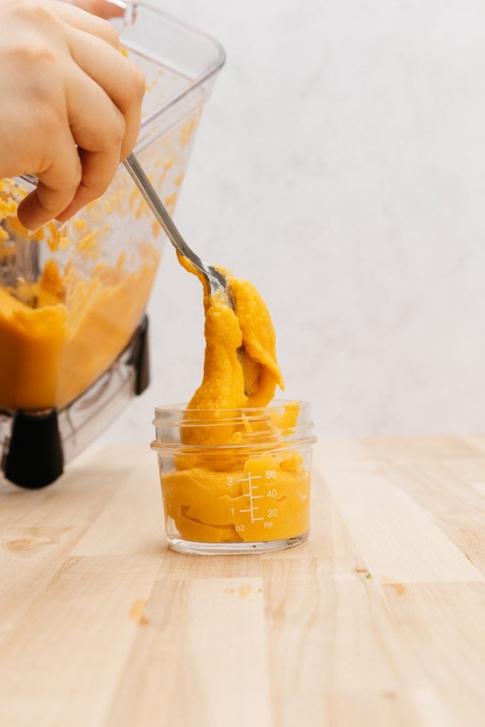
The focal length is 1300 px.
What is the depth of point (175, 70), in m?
0.65
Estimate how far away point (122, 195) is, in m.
0.62
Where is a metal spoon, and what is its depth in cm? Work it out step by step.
Location: (174, 233)
Edges: (124, 160), (232, 307)
Apparent size = sqrt((232 - 124)^2 + (307 - 160)^2) = 182 px
Physical size ≈ 7.2 cm
Distance from the camera = focal length * physical size / apparent size = 1300 * 7.2 / 182 = 51.4 cm
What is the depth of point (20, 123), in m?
0.43
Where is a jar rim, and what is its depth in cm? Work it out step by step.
Location: (233, 418)
Edges: (156, 429), (312, 425)
Apparent size = sqrt((312 - 156)^2 + (429 - 425)^2) = 156 px
Physical size ≈ 6.2 cm
Distance from the camera = focal length * physical size / apparent size = 1300 * 6.2 / 156 = 51.7 cm
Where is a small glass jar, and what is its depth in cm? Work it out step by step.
Location: (236, 476)
Edges: (161, 482), (309, 472)
Apparent size = sqrt((309 - 161)^2 + (482 - 472)^2) = 148 px
Physical size ≈ 5.9 cm
Distance from the camera = focal length * physical size / apparent size = 1300 * 5.9 / 148 = 51.8 cm
